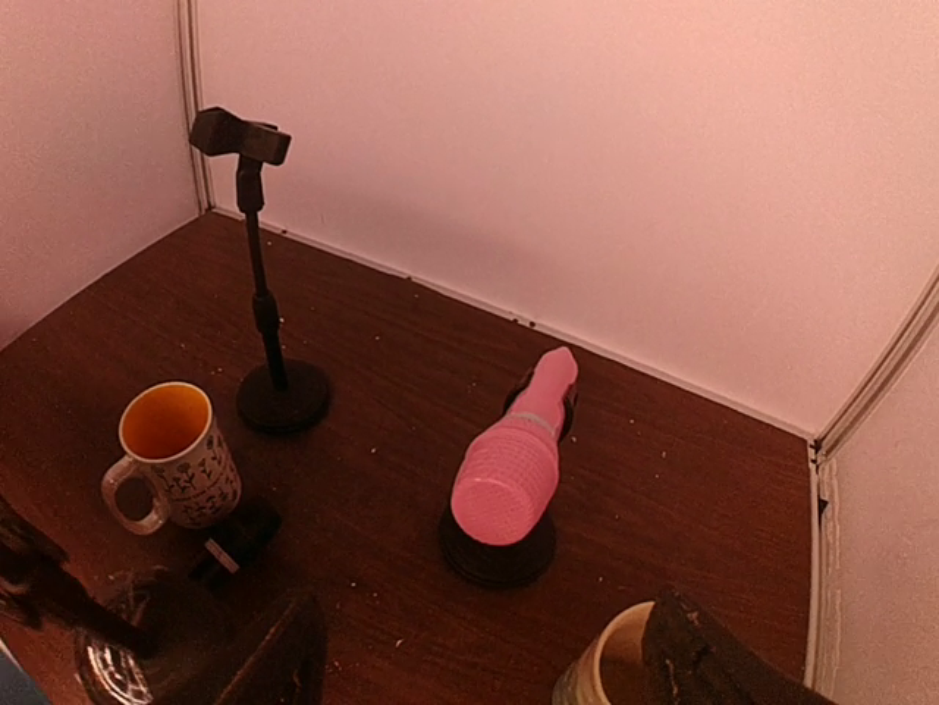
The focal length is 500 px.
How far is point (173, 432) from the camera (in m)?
0.404
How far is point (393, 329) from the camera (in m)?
0.663
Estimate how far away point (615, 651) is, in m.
0.319
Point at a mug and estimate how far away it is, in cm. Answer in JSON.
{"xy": [167, 432], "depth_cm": 39.9}
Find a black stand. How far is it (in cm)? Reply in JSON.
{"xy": [282, 395], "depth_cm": 52.6}
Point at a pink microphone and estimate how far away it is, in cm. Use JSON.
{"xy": [506, 481], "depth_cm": 19.4}
